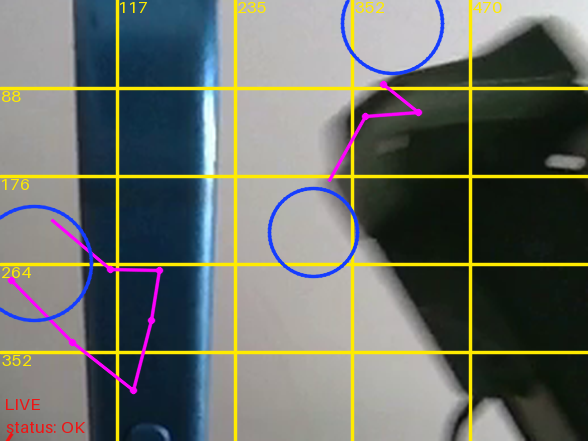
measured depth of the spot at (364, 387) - 79.5 cm
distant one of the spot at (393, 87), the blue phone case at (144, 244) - The spot at (393, 87)
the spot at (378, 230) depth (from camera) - 23.4 cm
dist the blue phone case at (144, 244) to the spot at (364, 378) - 76.1 cm
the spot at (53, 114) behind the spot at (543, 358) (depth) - 54.4 cm
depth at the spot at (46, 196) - 78.3 cm
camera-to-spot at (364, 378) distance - 79.4 cm
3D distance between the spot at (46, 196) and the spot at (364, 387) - 32.9 cm
